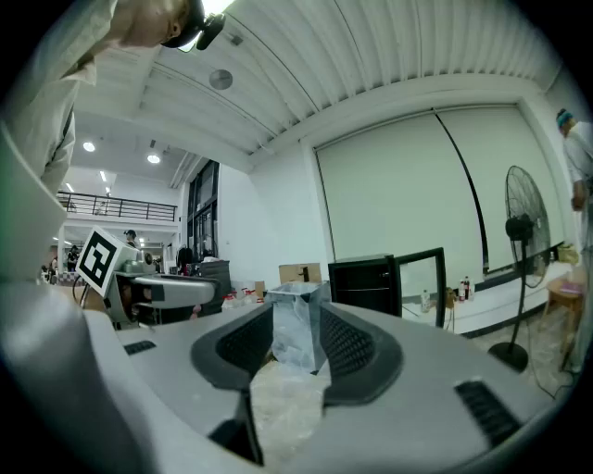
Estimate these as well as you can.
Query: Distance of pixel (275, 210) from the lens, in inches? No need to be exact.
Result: 77
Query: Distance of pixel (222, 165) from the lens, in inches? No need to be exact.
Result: 117
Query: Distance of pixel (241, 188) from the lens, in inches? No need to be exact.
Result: 96
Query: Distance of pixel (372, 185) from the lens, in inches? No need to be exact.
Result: 56
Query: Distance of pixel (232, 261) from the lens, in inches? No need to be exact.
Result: 98
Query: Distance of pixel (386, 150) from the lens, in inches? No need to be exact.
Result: 52
